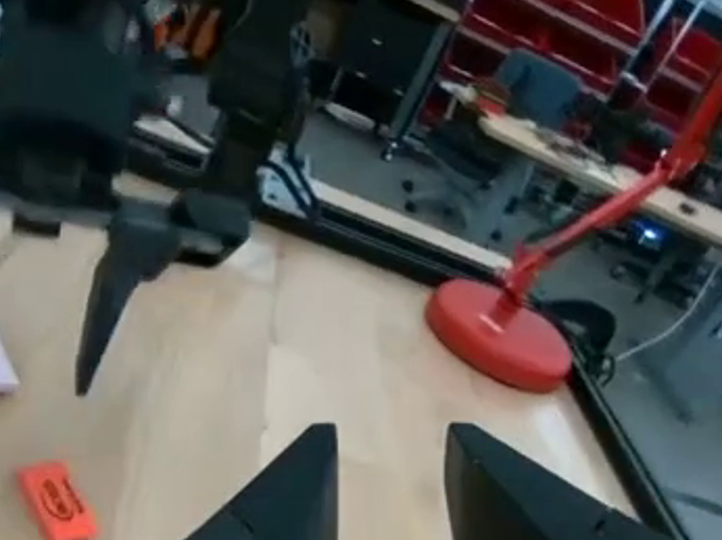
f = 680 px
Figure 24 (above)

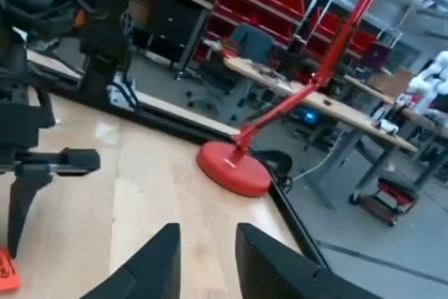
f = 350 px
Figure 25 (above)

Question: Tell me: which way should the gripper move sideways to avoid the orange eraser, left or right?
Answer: right

